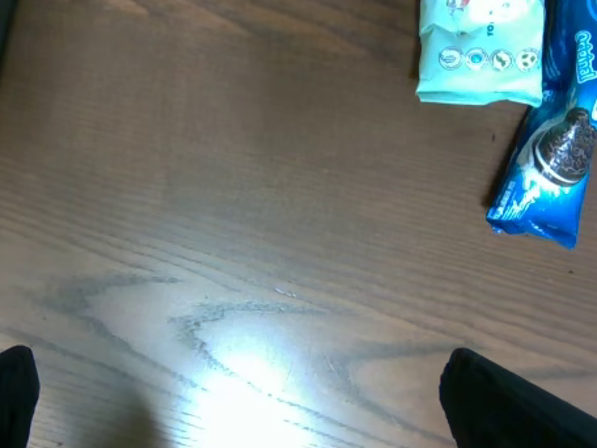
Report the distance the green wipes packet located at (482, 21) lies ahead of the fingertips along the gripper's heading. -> About 216 mm
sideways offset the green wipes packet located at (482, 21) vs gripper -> Right 152 mm
